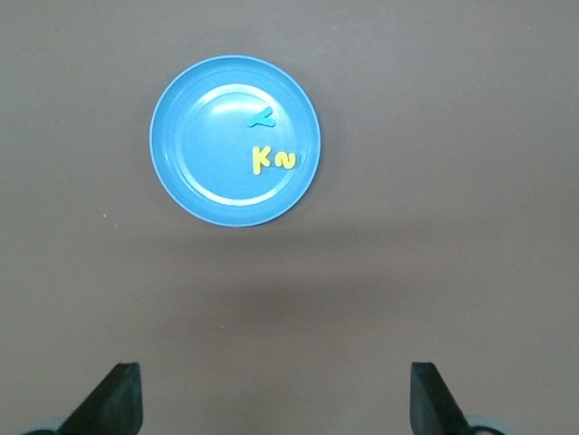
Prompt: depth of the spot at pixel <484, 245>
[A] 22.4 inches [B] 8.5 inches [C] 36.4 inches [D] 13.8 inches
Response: A

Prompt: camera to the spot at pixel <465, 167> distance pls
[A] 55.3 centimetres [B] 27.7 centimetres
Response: A

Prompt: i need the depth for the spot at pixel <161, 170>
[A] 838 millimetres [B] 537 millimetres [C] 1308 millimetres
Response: B

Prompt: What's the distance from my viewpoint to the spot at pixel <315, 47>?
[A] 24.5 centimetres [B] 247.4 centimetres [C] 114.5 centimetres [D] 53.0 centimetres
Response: D

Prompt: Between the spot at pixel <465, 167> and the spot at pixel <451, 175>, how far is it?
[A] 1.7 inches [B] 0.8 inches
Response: B

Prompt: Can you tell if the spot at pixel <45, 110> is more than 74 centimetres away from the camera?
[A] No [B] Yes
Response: A

